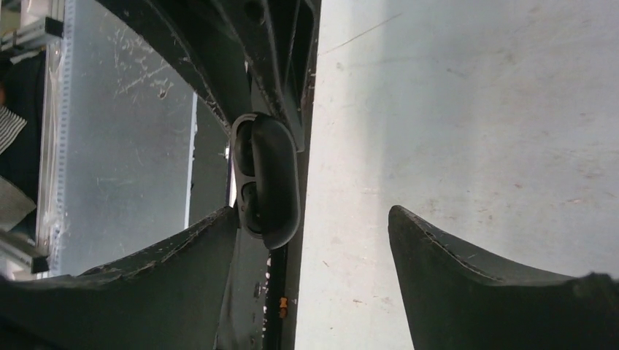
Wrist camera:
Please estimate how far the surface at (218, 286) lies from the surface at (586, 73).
23.0 cm.

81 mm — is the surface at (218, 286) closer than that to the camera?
No.

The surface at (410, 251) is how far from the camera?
11.5 cm.

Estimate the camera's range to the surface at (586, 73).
18.1 cm.

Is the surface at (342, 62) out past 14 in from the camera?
No.

